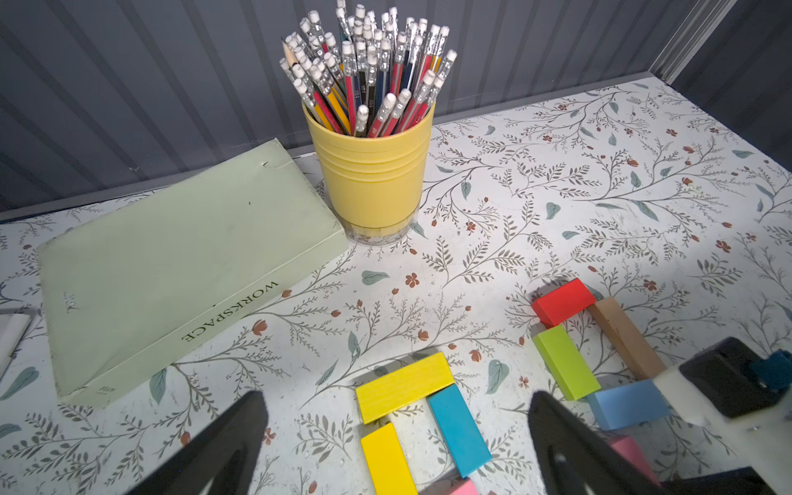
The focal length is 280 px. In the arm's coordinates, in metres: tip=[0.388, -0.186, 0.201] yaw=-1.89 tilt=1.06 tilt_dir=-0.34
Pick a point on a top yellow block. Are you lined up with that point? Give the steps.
Top yellow block: at (405, 385)
Where the gripper would land, going straight down: (390, 429)
Gap right in the image ≈ 0.015 m
Gap up in the image ≈ 0.032 m
Image right, in the arm's axes = (cos(yaw), sin(yaw)) = (cos(-1.89), sin(-1.89)) = (-0.314, -0.949)
Image up, in the arm's axes = (-sin(yaw), cos(yaw)) = (0.949, -0.314)
Move = gap right × image right + gap up × image up = 0.015 × (-0.314, -0.949) + 0.032 × (0.949, -0.314) = (0.026, -0.024) m
Target = tip + move = (0.388, -0.186) + (0.026, -0.024) = (0.414, -0.210) m
Length of the move = √(0.026² + (-0.024)²) = 0.035 m
Lined up (within 0.02 m)? 0.035 ≥ 0.02, so no
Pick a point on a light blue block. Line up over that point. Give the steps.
Light blue block: at (466, 444)
Where the gripper would land, going straight down: (390, 429)
Gap right in the image ≈ 0.064 m
Gap up in the image ≈ -0.010 m
Image right, in the arm's axes = (cos(yaw), sin(yaw)) = (cos(-1.89), sin(-1.89)) = (-0.314, -0.949)
Image up, in the arm's axes = (-sin(yaw), cos(yaw)) = (0.949, -0.314)
Move = gap right × image right + gap up × image up = 0.064 × (-0.314, -0.949) + (-0.010) × (0.949, -0.314) = (-0.030, -0.058) m
Target = tip + move = (0.388, -0.186) + (-0.030, -0.058) = (0.358, -0.244) m
Length of the move = √((-0.030)² + (-0.058)²) = 0.065 m
Already lined up (within 0.02 m)? 0.065 ≥ 0.02, so no
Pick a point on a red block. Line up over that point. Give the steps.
Red block: at (570, 298)
Where the gripper would land, going straight down: (390, 429)
Gap right in the image ≈ 0.195 m
Gap up in the image ≈ 0.112 m
Image right, in the arm's axes = (cos(yaw), sin(yaw)) = (cos(-1.89), sin(-1.89)) = (-0.314, -0.949)
Image up, in the arm's axes = (-sin(yaw), cos(yaw)) = (0.949, -0.314)
Move = gap right × image right + gap up × image up = 0.195 × (-0.314, -0.949) + 0.112 × (0.949, -0.314) = (0.045, -0.220) m
Target = tip + move = (0.388, -0.186) + (0.045, -0.220) = (0.433, -0.406) m
Length of the move = √(0.045² + (-0.220)²) = 0.225 m
Already lined up (within 0.02 m)? 0.225 ≥ 0.02, so no
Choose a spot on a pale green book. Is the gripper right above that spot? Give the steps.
Pale green book: at (158, 274)
Where the gripper would land, going straight down: (390, 429)
Gap right in the image ≈ -0.236 m
Gap up in the image ≈ 0.124 m
Image right, in the arm's axes = (cos(yaw), sin(yaw)) = (cos(-1.89), sin(-1.89)) = (-0.314, -0.949)
Image up, in the arm's axes = (-sin(yaw), cos(yaw)) = (0.949, -0.314)
Move = gap right × image right + gap up × image up = -0.236 × (-0.314, -0.949) + 0.124 × (0.949, -0.314) = (0.192, 0.185) m
Target = tip + move = (0.388, -0.186) + (0.192, 0.185) = (0.580, -0.001) m
Length of the move = √(0.192² + 0.185²) = 0.267 m
Lined up (within 0.02 m)? 0.267 ≥ 0.02, so no
